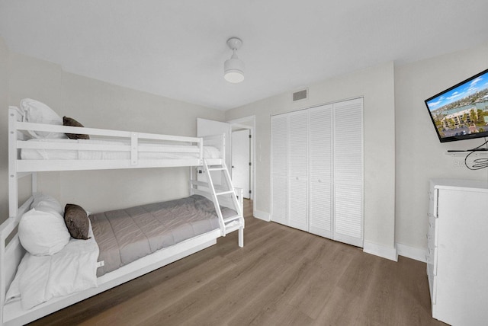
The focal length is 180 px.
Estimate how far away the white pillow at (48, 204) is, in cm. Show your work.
Opposite edges: (31, 204), (63, 211)
Real size ≈ 31.9 cm
Apparent size = sqrt((63 - 31)^2 + (211 - 204)^2) = 33 px
Depth = focal length * real size / apparent size = 180 * 31.9 / 33 = 174.0 cm
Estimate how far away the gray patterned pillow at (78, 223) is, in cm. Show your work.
Opposite edges: (76, 204), (76, 239)
Real size ≈ 31.6 cm
Apparent size = 239 - 204 = 35 px
Depth = focal length * real size / apparent size = 180 * 31.6 / 35 = 162.5 cm
